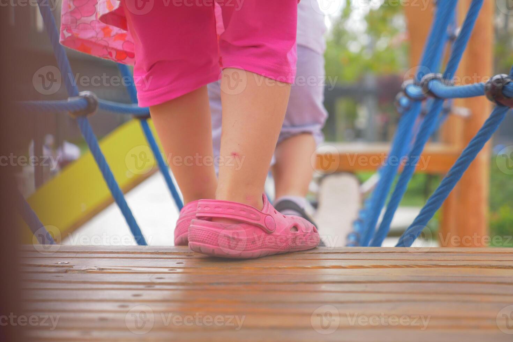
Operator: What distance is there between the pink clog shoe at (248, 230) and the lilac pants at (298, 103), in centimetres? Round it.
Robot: 36cm
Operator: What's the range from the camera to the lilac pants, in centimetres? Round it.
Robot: 110cm
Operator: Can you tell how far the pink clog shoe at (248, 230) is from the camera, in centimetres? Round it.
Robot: 80cm
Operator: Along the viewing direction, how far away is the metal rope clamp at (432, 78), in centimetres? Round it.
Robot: 110cm
